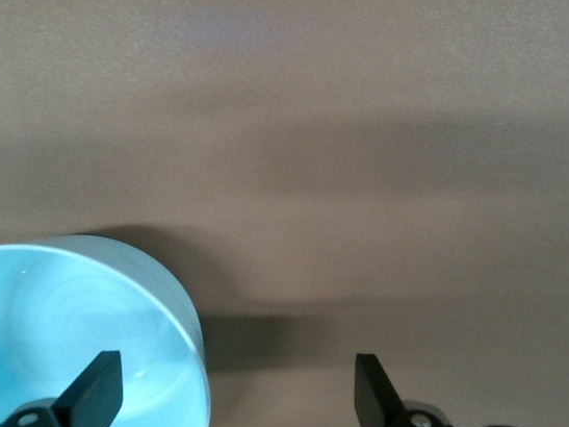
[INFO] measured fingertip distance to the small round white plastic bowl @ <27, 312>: 10.2 centimeters
